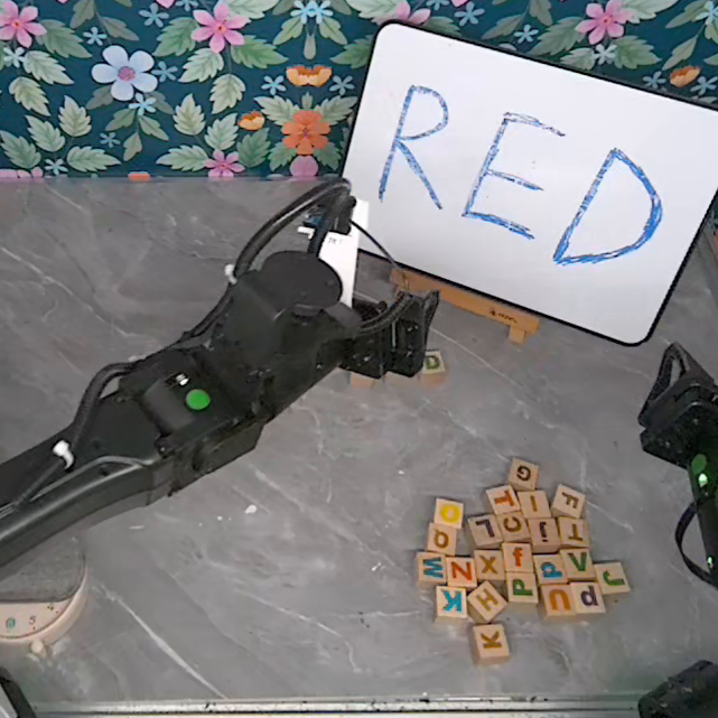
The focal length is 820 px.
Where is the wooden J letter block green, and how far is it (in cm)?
(612, 579), 83.9 cm
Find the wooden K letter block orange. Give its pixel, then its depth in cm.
(488, 636), 80.1 cm
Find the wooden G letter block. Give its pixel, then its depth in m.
(523, 475), 0.906 m
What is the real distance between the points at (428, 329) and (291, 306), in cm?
19.1
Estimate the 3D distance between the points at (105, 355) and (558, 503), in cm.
56.2
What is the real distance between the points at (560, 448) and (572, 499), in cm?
8.2
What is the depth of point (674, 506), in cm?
90.8
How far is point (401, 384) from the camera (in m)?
1.012
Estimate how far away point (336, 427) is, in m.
0.977
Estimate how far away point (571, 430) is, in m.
0.976
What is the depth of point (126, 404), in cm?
52.9
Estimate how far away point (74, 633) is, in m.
0.830
